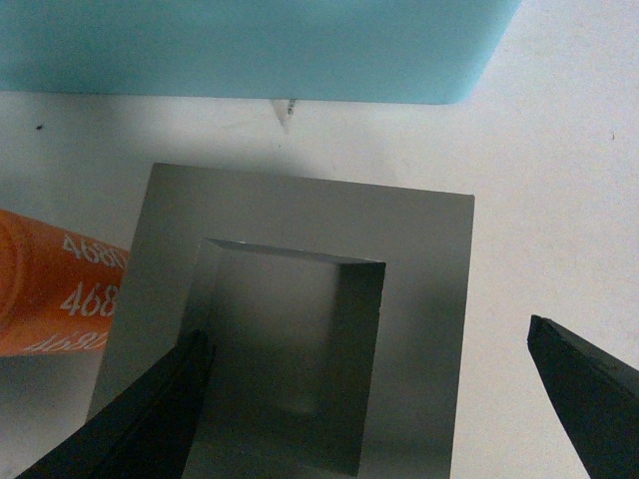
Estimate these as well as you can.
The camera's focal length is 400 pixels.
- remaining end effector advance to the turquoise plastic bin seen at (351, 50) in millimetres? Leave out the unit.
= 92
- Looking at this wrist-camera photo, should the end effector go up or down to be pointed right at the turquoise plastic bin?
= up
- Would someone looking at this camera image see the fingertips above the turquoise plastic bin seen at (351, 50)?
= no
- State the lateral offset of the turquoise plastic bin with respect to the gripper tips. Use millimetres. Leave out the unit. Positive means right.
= +4
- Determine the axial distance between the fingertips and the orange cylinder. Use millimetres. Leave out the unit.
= 27
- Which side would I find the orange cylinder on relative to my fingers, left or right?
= left
